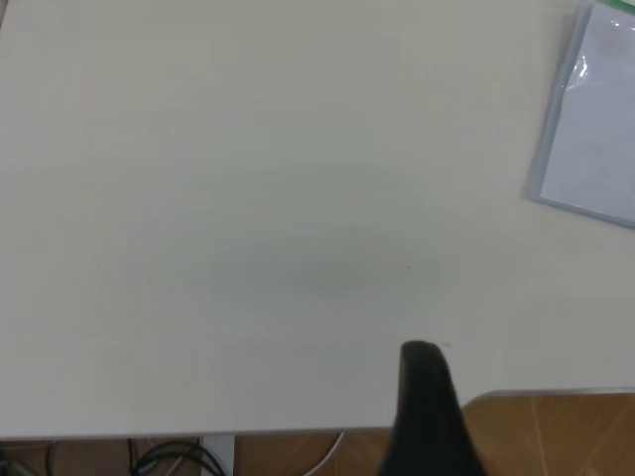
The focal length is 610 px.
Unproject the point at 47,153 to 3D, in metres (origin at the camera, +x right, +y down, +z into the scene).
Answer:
(-0.233, -0.078, 0.516)

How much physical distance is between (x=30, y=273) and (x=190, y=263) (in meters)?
0.121

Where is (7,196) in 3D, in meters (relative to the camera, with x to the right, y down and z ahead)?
(-0.257, -0.039, 0.499)

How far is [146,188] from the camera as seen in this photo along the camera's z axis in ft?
1.656

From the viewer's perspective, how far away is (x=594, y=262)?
0.487 metres

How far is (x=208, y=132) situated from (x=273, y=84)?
75 millimetres

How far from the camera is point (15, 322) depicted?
1.491 ft

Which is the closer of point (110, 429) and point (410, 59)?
point (110, 429)

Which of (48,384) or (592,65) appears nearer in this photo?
(48,384)

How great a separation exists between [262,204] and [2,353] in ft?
0.725

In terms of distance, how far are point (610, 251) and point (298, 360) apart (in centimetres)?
26.5

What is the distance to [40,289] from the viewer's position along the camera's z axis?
1.529 ft

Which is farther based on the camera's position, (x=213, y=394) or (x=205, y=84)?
(x=205, y=84)

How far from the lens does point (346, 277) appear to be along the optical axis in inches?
18.75

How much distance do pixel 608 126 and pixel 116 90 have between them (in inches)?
17.14

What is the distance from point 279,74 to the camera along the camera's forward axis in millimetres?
556

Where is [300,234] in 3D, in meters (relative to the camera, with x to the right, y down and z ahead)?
(-0.020, -0.009, 0.491)

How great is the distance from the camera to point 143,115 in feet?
1.755

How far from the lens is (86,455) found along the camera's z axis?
114.4 cm

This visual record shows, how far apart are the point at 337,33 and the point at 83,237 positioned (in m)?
0.296

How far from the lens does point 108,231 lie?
488 mm
